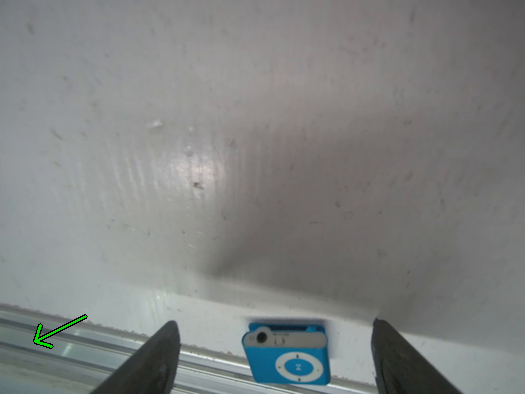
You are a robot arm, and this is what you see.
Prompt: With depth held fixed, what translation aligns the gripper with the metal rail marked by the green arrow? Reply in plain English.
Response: Relative to where the gripper currently aims, the metal rail marked by the green arrow lies 0.159 m left and 0.055 m down.

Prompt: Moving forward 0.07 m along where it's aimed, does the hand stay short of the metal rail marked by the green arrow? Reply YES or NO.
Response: NO

